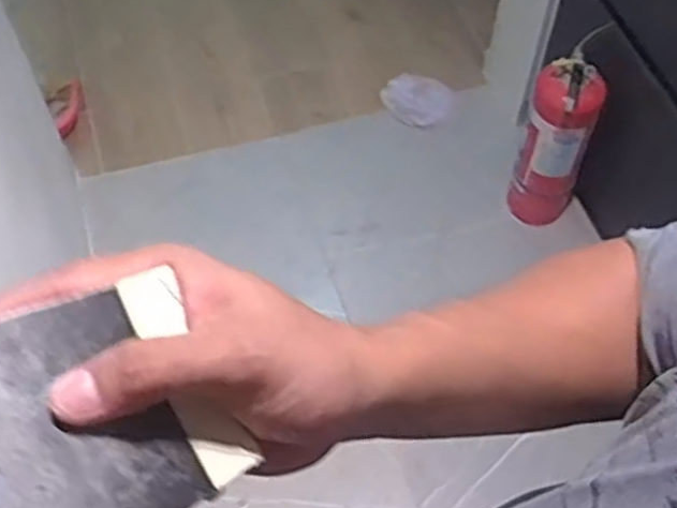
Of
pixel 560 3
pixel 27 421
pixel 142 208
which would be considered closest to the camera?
pixel 27 421

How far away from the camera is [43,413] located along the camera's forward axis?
28.8 centimetres

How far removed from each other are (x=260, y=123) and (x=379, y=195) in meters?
0.459

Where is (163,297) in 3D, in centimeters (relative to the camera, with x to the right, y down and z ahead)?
(-6.5, 1.6, 31.7)

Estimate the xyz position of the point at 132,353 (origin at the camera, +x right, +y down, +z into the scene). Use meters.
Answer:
(-0.068, 0.033, 0.286)

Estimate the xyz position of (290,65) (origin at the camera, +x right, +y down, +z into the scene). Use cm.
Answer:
(-13.5, -53.4, 237.3)

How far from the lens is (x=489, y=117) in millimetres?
2138

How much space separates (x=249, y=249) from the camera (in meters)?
1.996

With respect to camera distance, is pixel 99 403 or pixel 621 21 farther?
pixel 621 21

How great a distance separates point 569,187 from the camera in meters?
1.860

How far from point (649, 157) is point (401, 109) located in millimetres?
789

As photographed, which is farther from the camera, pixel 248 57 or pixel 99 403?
pixel 248 57

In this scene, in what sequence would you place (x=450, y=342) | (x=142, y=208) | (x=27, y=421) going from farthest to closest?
(x=142, y=208) > (x=450, y=342) > (x=27, y=421)

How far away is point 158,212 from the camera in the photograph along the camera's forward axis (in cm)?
197.8

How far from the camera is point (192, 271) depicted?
32.2 cm

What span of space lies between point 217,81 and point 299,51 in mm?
288

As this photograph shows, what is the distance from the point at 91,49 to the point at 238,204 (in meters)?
0.859

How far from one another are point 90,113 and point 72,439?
1983 millimetres

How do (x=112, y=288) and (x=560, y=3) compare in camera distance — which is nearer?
(x=112, y=288)

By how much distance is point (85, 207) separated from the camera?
78.68 inches

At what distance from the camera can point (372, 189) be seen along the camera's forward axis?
2.027 metres

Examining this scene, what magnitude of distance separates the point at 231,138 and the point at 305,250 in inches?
19.77

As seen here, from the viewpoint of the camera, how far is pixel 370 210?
199.3 centimetres
